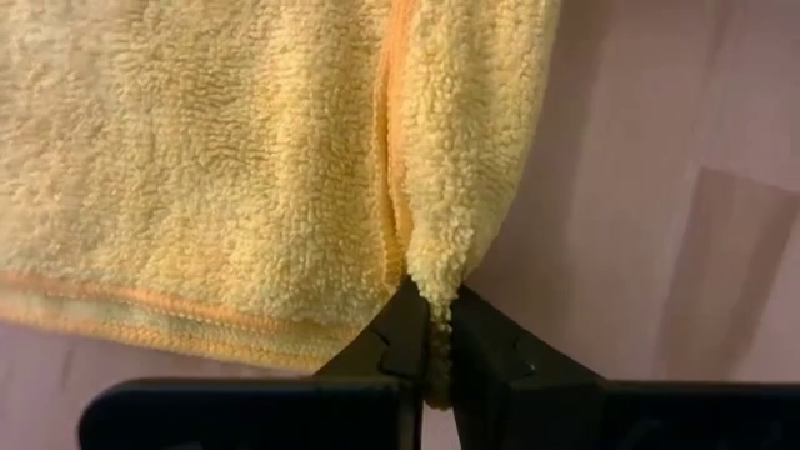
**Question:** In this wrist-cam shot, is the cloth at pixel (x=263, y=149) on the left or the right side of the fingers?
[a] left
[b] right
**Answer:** a

